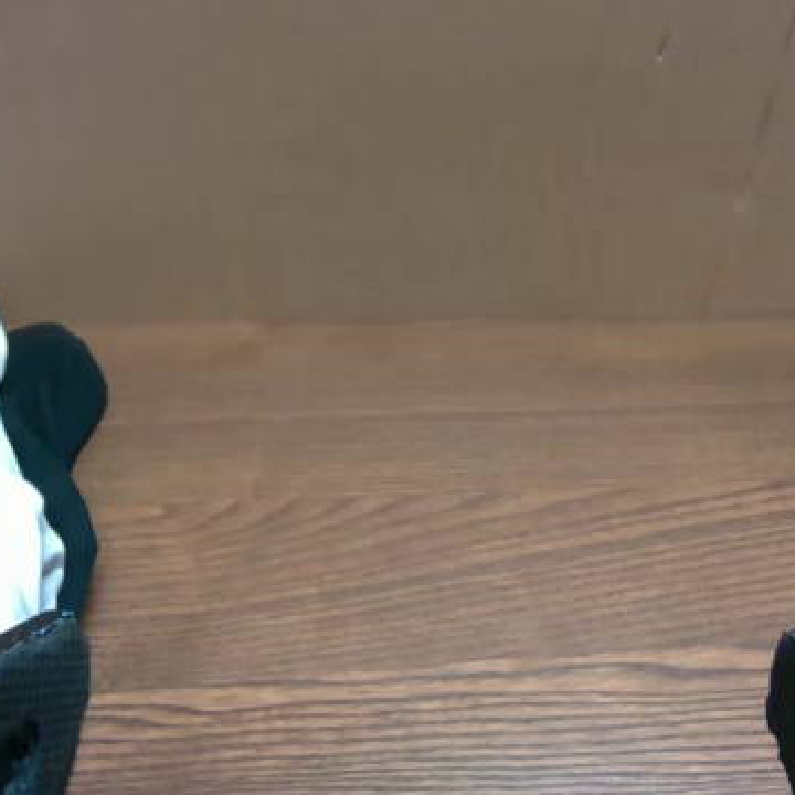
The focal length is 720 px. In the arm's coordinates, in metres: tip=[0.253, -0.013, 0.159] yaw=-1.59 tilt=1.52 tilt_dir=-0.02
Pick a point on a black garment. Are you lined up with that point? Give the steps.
Black garment: at (51, 394)
Where the gripper would land, going straight down: below the image
Gap right in the image ≈ -0.232 m
Gap up in the image ≈ 0.326 m
Image right, in the arm's axes = (cos(yaw), sin(yaw)) = (cos(-1.59), sin(-1.59)) = (-0.019, -1.000)
Image up, in the arm's axes = (-sin(yaw), cos(yaw)) = (1.000, -0.019)
Move = gap right × image right + gap up × image up = -0.232 × (-0.019, -1.000) + 0.326 × (1.000, -0.019) = (0.330, 0.226) m
New position = tip + move = (0.253, -0.013) + (0.330, 0.226) = (0.583, 0.213) m
Length of the move = √(0.330² + 0.226²) = 0.400 m
Lined up (within 0.02 m)? 0.400 ≥ 0.02, so no
